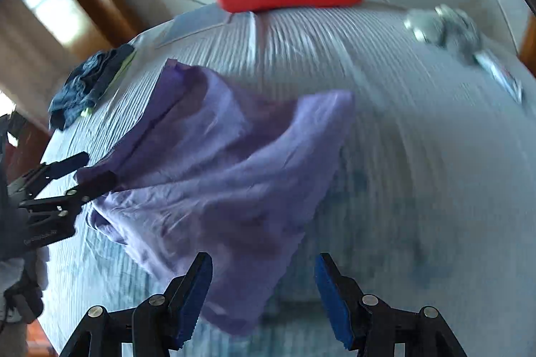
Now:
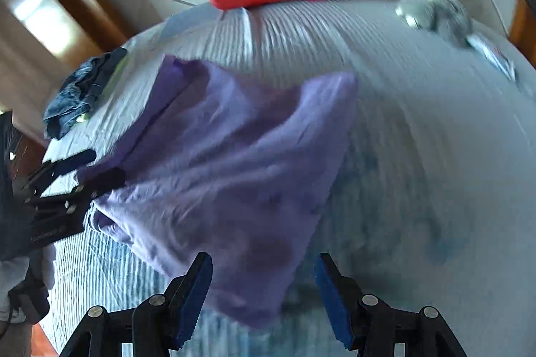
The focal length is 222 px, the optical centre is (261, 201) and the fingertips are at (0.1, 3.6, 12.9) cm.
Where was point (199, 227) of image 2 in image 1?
[187, 239]
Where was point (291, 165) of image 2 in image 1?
[278, 185]
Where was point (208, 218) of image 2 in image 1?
[195, 232]
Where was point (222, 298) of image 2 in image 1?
[205, 306]
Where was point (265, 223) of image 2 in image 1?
[250, 239]
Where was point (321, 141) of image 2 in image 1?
[310, 162]
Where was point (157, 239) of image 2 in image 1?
[148, 245]
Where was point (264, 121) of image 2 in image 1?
[257, 136]
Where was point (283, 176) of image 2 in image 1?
[270, 196]
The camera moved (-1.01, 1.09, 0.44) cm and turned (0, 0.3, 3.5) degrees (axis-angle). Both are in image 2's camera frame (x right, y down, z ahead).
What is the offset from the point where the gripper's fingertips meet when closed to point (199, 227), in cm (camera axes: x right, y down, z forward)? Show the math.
Match in image 1: (187, 239)
Lens distortion: too large to triangulate
Depth by eye ≈ 14.8 cm
Right of the camera ≈ -4.3 cm
Down from the camera ≈ 1.8 cm
Offset = (right, down, depth) − fingertips = (-4.3, 1.8, 14.8) − (0.1, 3.6, 12.9) = (-4.4, -1.8, 1.9) cm
Would the fingertips close on that exact spot? no
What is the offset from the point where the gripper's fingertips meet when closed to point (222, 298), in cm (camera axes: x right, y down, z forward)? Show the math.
Match in image 1: (205, 306)
Lens distortion: too large to triangulate
Depth by eye ≈ 13.5 cm
Right of the camera ≈ -2.6 cm
Down from the camera ≈ 6.4 cm
Offset = (right, down, depth) − fingertips = (-2.6, 6.4, 13.5) − (0.1, 3.6, 12.9) = (-2.7, 2.8, 0.6) cm
Would the fingertips close on that exact spot? no
